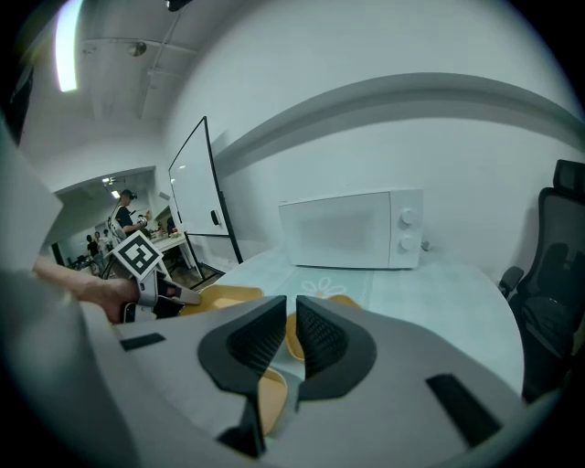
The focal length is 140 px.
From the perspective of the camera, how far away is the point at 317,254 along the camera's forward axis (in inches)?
18.99

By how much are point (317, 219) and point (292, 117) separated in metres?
0.666

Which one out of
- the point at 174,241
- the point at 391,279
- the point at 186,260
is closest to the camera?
the point at 391,279

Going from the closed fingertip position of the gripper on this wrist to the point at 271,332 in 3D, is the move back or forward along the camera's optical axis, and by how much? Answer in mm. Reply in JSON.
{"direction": "back", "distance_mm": 23}

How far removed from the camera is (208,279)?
1.903m

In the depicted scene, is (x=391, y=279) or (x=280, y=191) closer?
(x=391, y=279)

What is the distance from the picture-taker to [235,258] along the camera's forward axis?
1584 millimetres

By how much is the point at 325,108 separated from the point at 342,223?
67.5 centimetres

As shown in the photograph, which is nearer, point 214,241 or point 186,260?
point 214,241

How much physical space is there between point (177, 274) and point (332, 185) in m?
3.270

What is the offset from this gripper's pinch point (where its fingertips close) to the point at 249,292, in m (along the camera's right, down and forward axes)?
(-0.082, 0.074, 0.158)

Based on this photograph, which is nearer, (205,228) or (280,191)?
(280,191)

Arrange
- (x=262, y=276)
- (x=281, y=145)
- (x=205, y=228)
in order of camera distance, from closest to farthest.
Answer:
(x=262, y=276)
(x=281, y=145)
(x=205, y=228)

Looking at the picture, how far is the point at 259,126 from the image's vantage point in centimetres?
70.3

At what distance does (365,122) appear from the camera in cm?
54.0

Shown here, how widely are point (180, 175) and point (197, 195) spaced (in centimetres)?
48.3

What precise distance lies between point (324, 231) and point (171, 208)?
3.129 meters

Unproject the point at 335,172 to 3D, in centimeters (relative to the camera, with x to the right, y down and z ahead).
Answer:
(23.7, -32.6, 71.3)

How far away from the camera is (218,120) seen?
842 mm

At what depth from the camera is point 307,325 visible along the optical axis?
8.6 cm

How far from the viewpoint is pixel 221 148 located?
914mm

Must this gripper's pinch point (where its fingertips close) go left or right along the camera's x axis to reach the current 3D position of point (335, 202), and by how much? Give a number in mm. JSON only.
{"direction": "right", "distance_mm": 133}

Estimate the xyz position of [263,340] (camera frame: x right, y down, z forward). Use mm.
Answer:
(-19, 71, 75)

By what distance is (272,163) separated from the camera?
35.31 inches

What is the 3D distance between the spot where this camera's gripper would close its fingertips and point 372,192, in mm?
363

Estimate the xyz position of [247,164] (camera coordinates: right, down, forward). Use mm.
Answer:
(-362, -530, 1017)

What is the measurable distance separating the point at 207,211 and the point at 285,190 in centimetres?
65.6
